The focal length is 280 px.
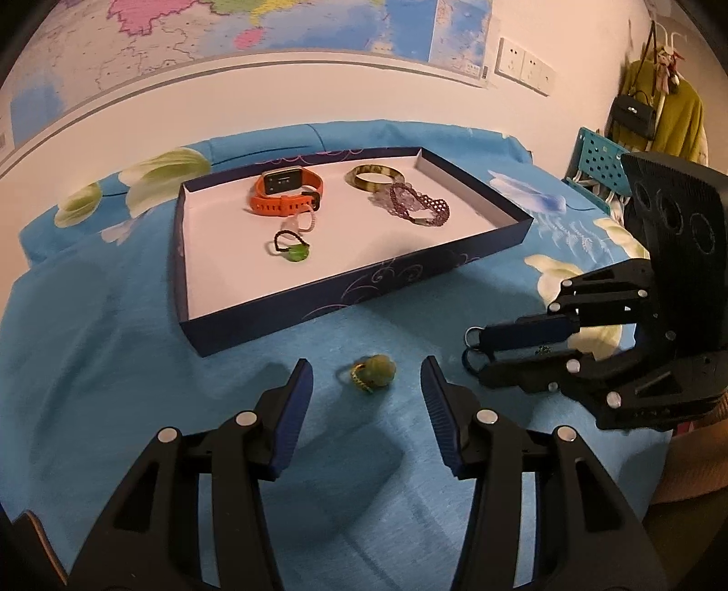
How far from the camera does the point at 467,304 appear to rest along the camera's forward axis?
187mm

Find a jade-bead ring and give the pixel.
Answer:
[376, 372]

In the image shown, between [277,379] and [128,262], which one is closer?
[277,379]

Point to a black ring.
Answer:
(473, 362)

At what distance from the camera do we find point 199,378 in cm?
12.7

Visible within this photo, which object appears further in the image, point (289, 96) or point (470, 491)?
point (289, 96)

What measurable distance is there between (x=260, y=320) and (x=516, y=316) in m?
0.171

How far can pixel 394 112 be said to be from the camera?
376 millimetres

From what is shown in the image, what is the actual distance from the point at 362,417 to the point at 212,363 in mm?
86

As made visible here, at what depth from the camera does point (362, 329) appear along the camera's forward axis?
6.45 inches

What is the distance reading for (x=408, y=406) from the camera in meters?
0.133

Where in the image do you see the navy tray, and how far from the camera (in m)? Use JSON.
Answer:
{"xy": [319, 309], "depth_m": 0.161}

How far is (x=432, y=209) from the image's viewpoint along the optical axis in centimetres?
27.0

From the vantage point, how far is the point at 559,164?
2.375ft

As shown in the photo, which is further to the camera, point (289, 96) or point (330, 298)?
point (289, 96)

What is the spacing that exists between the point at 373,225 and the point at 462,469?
0.206m

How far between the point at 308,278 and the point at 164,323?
10.3 centimetres

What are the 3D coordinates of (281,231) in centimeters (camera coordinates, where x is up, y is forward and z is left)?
(4.4, 19.1, 6.0)

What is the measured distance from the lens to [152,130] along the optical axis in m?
0.220

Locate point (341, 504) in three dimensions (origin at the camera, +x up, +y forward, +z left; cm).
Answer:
(-9.2, 9.5, 1.1)
